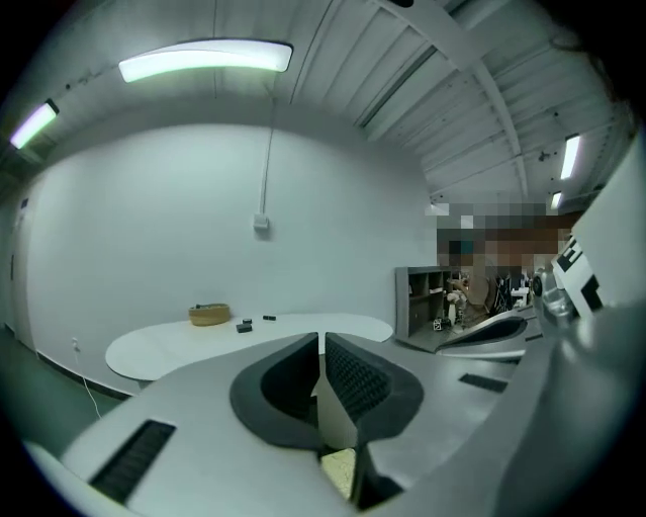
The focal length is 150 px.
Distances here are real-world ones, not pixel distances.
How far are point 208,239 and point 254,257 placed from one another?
0.682 feet

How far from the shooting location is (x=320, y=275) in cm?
75.6

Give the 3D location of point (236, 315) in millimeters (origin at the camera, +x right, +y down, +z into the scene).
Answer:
(-386, 252, 603)

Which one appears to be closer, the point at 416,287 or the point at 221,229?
the point at 221,229

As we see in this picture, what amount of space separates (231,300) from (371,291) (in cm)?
76.0

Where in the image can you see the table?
[201,344]

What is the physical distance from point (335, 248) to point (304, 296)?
0.288 metres

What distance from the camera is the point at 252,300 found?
2.075ft

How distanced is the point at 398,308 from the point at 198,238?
49.12 inches

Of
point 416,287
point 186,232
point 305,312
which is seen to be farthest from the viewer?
point 416,287

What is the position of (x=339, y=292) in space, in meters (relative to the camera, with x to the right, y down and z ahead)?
(0.087, 0.185, 0.804)

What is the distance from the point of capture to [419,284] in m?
1.121

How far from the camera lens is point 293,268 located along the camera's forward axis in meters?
0.698

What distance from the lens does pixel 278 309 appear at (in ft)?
2.231

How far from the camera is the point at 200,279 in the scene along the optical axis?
53.9 centimetres

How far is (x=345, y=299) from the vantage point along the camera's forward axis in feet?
2.696

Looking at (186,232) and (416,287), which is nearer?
(186,232)

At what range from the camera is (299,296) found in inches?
28.33
